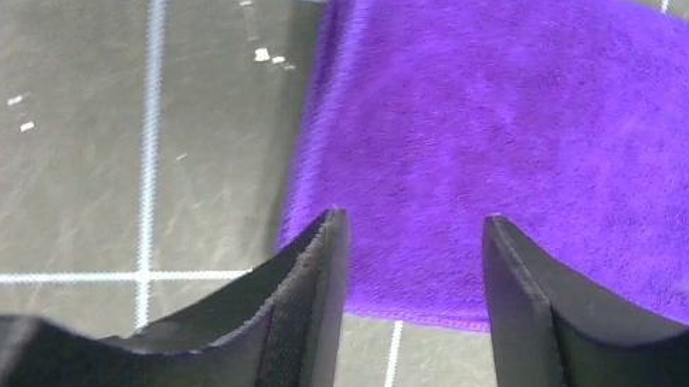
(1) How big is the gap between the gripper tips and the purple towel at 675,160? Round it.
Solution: 7in
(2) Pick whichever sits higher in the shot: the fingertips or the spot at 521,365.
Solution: the fingertips
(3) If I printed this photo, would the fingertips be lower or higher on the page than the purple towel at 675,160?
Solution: lower
